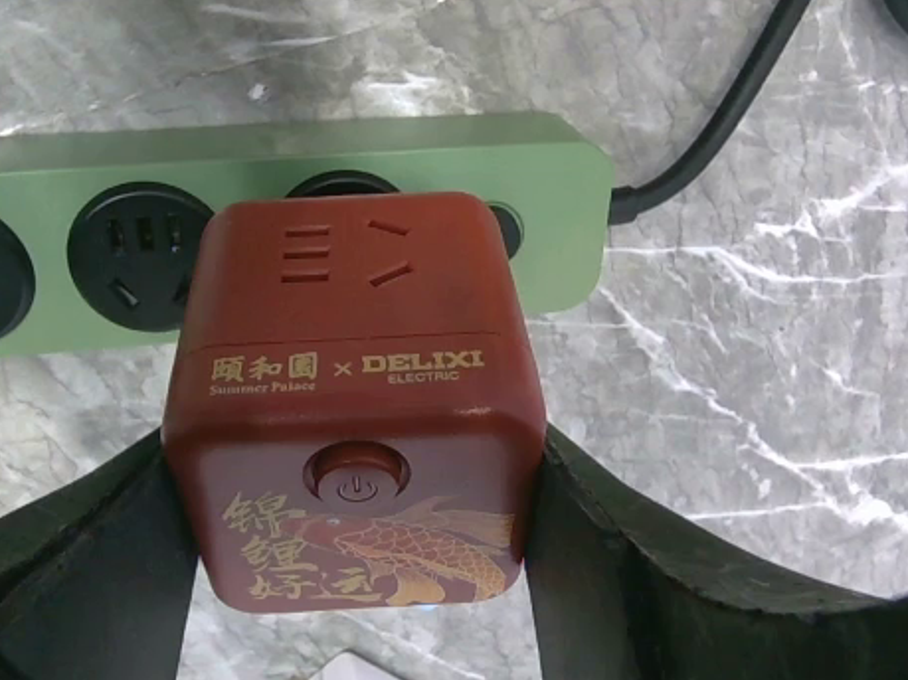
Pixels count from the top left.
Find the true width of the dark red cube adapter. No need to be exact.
The dark red cube adapter has a width of 5 cm.

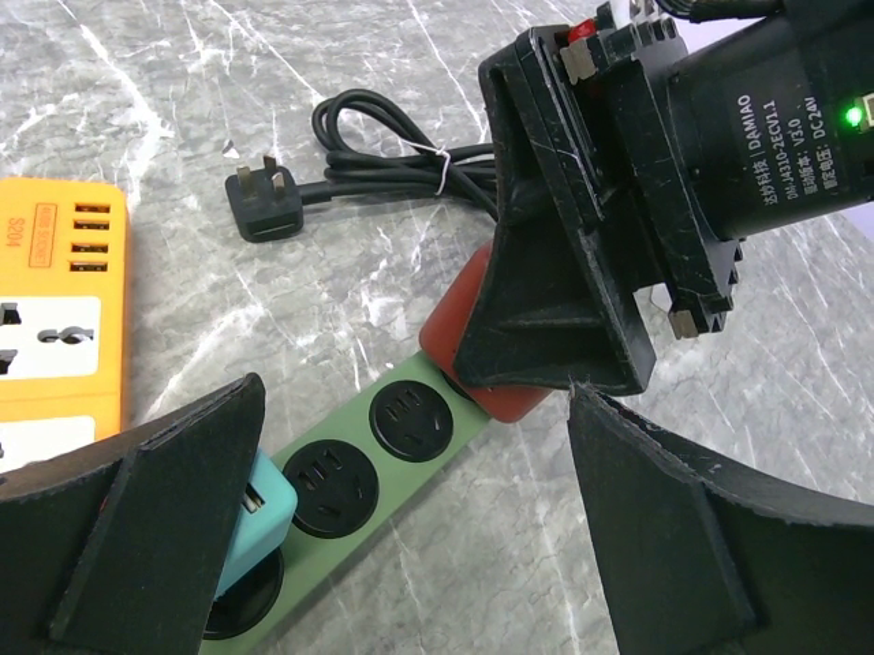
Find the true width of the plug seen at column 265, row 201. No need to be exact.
The plug seen at column 265, row 201 has a width of 3 cm.

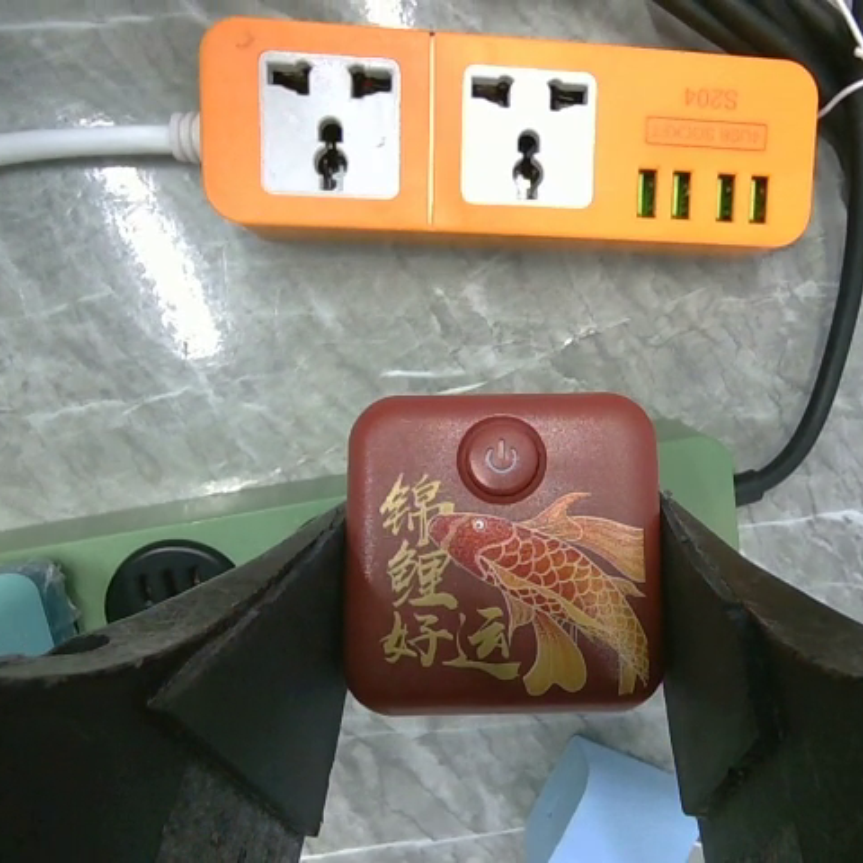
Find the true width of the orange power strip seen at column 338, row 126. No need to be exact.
The orange power strip seen at column 338, row 126 has a width of 5 cm.

